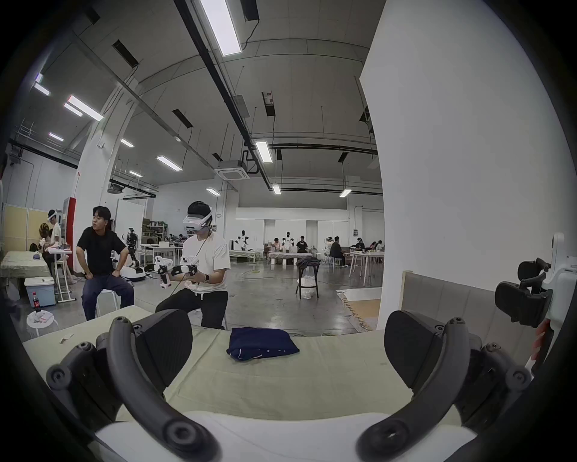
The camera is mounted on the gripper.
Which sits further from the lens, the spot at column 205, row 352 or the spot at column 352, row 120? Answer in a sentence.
Between the spot at column 352, row 120 and the spot at column 205, row 352, the object deeper in the scene is the spot at column 352, row 120.
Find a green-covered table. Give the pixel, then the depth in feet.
column 312, row 374, 1.8 ft
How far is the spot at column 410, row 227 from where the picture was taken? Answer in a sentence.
The spot at column 410, row 227 has a depth from the camera of 3.3 ft.
